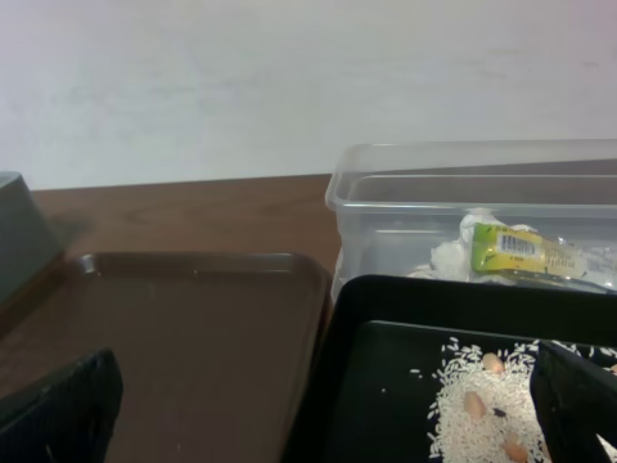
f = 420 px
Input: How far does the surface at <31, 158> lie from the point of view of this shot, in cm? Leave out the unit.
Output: 66.1
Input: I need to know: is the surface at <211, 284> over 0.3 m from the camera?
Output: yep
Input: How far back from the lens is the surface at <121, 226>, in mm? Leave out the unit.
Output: 543
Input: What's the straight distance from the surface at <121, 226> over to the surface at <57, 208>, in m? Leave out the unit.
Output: 0.149
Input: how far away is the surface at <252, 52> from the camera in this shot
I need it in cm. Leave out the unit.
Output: 53.9
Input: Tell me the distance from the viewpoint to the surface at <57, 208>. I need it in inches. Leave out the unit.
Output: 24.2
